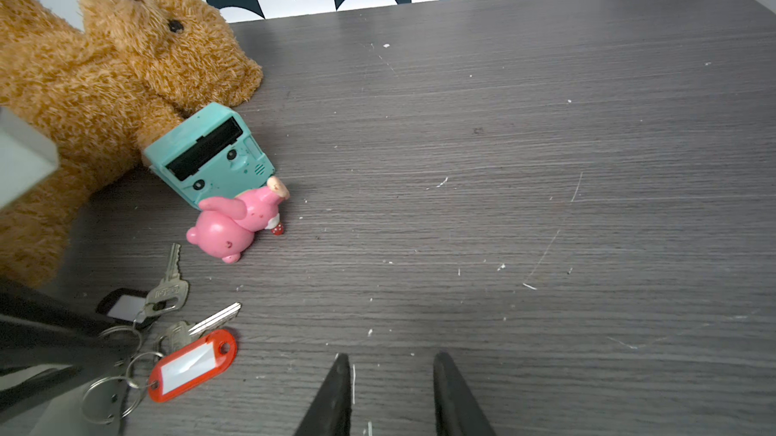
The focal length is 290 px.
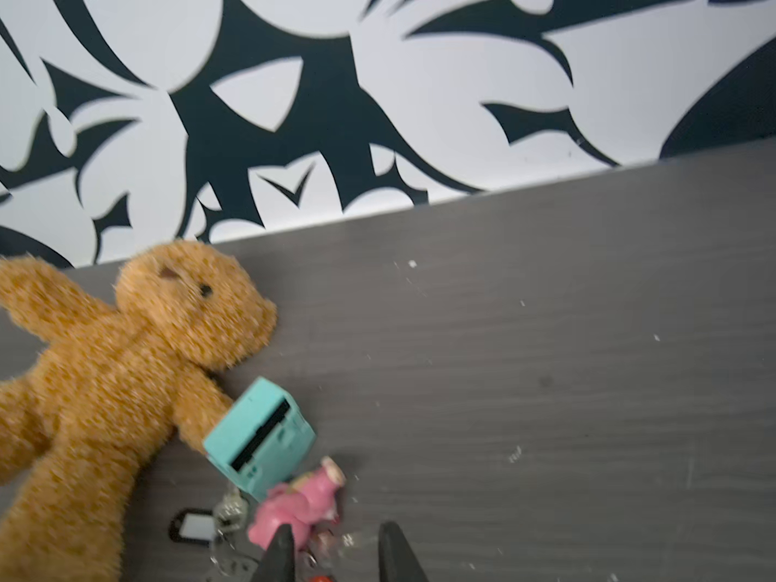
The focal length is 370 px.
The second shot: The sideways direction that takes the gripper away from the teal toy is right.
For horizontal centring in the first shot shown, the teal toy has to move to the right.
